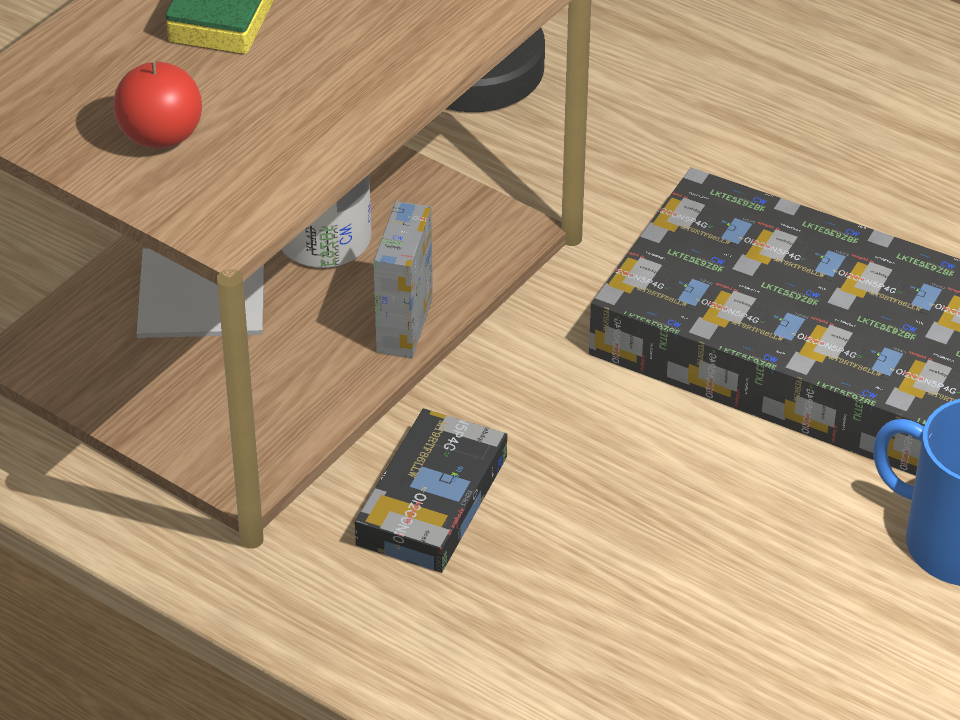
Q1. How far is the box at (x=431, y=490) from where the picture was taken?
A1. It's about 1.96 m away.

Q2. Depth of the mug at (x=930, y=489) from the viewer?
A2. I'd estimate 1.89 m.

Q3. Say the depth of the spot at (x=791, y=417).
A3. 2.03 m.

